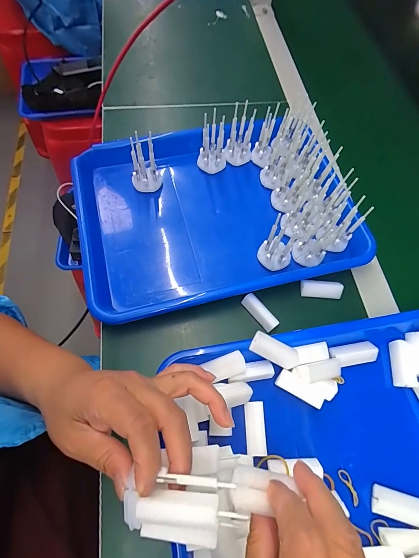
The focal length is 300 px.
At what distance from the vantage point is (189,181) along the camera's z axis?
1.345 feet

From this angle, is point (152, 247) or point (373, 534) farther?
point (152, 247)

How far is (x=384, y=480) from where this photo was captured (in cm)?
27.5

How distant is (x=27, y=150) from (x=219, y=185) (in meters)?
1.241

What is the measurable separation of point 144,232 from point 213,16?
0.503 meters

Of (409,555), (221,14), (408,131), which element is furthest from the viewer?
(408,131)

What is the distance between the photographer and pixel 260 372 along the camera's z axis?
0.973 ft

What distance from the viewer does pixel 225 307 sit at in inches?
13.63

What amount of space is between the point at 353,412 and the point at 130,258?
11.58 inches

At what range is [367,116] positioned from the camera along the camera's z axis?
2.176 feet

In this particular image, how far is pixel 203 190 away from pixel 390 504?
386 millimetres

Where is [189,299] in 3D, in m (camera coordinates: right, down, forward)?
(-0.021, 0.021, 0.312)

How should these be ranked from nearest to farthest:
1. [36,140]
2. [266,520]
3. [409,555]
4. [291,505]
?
[291,505], [266,520], [409,555], [36,140]

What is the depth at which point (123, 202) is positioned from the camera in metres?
0.395

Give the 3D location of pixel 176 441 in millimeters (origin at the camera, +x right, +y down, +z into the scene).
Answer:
(-21, 103, 191)

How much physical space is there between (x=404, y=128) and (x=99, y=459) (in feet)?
2.755

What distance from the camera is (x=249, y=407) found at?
288mm

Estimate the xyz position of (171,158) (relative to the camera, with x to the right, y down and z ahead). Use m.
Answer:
(-0.054, -0.168, 0.422)

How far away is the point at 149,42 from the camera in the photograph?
53.4 centimetres

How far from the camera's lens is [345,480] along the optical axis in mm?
272

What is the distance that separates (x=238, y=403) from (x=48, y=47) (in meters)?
1.189

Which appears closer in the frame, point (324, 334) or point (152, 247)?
point (324, 334)

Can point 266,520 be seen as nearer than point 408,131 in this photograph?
Yes
